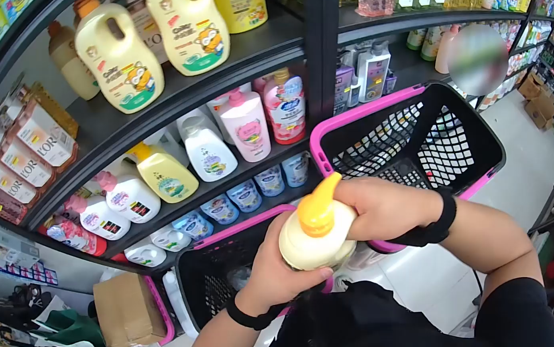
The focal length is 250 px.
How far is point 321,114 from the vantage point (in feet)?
2.106

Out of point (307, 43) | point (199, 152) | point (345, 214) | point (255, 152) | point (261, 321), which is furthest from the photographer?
point (255, 152)

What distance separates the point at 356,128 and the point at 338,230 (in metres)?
0.533

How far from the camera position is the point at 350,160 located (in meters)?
0.835

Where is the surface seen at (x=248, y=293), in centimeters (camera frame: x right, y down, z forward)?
(-4.3, 16.7, 31.4)

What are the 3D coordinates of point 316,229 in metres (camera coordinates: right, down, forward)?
(0.037, 0.053, 0.227)

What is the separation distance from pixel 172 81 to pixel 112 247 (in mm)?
605

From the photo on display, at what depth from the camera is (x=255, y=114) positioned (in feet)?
1.848

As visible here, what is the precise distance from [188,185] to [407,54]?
1.037 m

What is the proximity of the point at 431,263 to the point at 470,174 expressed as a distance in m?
0.787

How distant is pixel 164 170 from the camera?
0.563 meters

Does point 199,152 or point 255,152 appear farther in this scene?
point 255,152

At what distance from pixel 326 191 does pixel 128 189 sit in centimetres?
54.3

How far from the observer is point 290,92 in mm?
545

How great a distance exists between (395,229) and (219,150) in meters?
0.478

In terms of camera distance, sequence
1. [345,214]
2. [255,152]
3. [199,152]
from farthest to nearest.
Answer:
[255,152]
[199,152]
[345,214]

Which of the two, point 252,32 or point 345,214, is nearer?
point 345,214

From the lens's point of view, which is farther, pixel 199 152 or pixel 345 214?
pixel 199 152

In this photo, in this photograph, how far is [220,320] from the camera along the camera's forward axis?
12.26 inches

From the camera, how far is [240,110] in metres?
0.537

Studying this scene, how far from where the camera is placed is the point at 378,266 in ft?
3.945

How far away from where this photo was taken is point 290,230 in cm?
26.3

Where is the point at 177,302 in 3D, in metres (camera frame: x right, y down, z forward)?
(-0.448, 0.549, 0.899)
